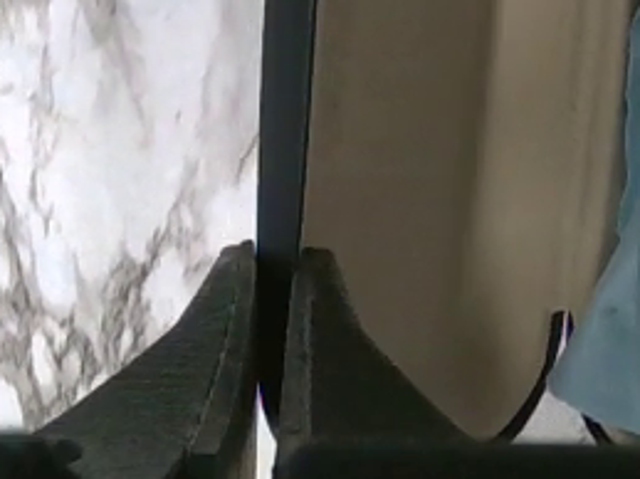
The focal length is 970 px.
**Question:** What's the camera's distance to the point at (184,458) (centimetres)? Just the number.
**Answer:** 7.4

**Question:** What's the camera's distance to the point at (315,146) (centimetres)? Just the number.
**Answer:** 13.5

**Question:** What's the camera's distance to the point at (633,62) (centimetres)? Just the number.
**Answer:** 15.9

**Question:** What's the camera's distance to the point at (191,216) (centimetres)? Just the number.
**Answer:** 25.9

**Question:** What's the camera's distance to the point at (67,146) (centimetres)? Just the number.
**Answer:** 27.2

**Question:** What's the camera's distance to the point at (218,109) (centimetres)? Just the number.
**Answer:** 24.2

